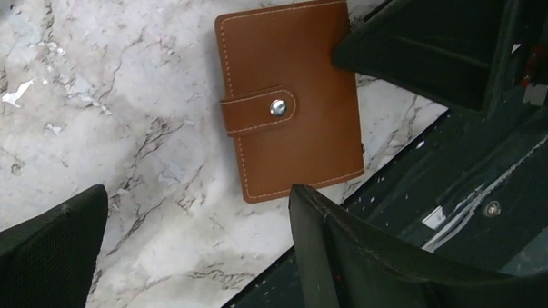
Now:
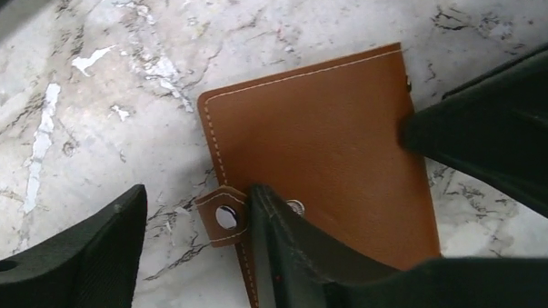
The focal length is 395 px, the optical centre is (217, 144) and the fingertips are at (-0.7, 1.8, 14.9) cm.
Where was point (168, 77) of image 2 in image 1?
[86, 92]
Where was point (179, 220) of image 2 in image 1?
[123, 199]
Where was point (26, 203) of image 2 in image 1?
out of view
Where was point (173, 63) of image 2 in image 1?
[87, 80]
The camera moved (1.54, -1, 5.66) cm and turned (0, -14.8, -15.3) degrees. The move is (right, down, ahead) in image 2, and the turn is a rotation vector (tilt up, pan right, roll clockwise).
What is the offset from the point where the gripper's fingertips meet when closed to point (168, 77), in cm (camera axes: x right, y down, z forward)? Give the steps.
Match in image 1: (86, 92)
Lens distortion: small
Without the rotation = (86, 92) rotated by (0, 14.8, 15.3) degrees = (209, 76)
Disparity in x = 209 - 168 = 41 px
Pixels from centre = 209 - 217 = -8 px
Depth = (focal length · move right - pixels from centre · move ahead) / disparity = (395 · 1.54 - (-8) · 5.66) / 41 = (608.3 - (-45.28)) / 41 = 653.58 / 41 = 15.9 cm
Right of the camera = (x - centre x) · depth / focal length = (168 - 217) · 15.9 / 395 = -2.0 cm
Down from the camera = (y - centre y) · depth / focal length = (77 - 144) · 15.9 / 395 = -2.7 cm
Offset = (right, down, depth) - fingertips = (-2.0, -2.7, 15.9) - (-0.7, 1.8, 14.9) = (-1.3, -4.5, 1.0) cm
If I closed now, would that point be between the fingertips? no
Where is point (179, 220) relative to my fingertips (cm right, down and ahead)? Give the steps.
Match in image 1: (123, 199)
Lens distortion: small
Without the rotation = (123, 199) rotated by (0, 14.8, 15.3) degrees = (215, 185)
Disparity in x = 215 - 179 = 36 px
Pixels from centre = 215 - 217 = -2 px
Depth = (focal length · move right - pixels from centre · move ahead) / disparity = (395 · 1.54 - (-2) · 5.66) / 36 = (608.3 - (-11.32)) / 36 = 619.62 / 36 = 17.2 cm
Right of the camera = (x - centre x) · depth / focal length = (179 - 217) · 17.2 / 395 = -1.7 cm
Down from the camera = (y - centre y) · depth / focal length = (220 - 144) · 17.2 / 395 = 3.3 cm
Offset = (right, down, depth) - fingertips = (-1.7, 3.3, 17.2) - (-0.7, 1.8, 14.9) = (-1.0, 1.5, 2.3) cm
If I closed now, would that point be between the fingertips? no
